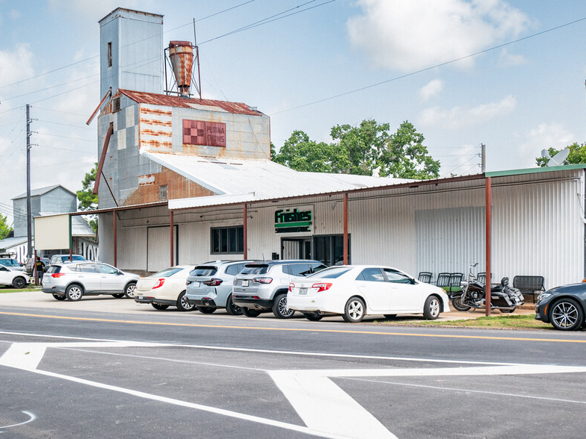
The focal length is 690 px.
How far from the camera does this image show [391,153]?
246 ft

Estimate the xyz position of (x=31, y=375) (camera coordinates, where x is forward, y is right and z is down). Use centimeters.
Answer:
(970, -367, 219)

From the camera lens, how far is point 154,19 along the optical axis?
58843 millimetres

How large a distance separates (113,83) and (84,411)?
52.6m

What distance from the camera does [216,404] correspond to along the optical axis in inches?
297

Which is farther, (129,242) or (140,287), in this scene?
(129,242)

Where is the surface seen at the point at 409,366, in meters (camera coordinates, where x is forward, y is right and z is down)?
(10.05, 1.70, 2.13)

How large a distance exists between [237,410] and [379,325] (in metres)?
9.82

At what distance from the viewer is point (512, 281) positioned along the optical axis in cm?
2160

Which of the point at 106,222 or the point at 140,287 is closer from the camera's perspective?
the point at 140,287

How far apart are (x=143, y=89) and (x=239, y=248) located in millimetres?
28410

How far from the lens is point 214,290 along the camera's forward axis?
20.7 metres

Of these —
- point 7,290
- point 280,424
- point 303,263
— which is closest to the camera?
point 280,424

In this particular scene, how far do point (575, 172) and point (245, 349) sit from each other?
12636 mm

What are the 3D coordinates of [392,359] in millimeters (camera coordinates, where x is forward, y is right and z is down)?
(10715, 1544, 2169)

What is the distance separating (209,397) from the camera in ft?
25.9

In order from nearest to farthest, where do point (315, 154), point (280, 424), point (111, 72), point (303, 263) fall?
1. point (280, 424)
2. point (303, 263)
3. point (111, 72)
4. point (315, 154)

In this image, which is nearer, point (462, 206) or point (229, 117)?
point (462, 206)

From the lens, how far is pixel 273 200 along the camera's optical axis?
27.8 metres

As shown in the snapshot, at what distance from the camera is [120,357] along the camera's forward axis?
11328 mm

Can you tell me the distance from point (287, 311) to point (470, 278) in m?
6.06

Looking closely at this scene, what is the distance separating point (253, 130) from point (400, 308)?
38176mm

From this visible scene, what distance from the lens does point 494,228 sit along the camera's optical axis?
871 inches
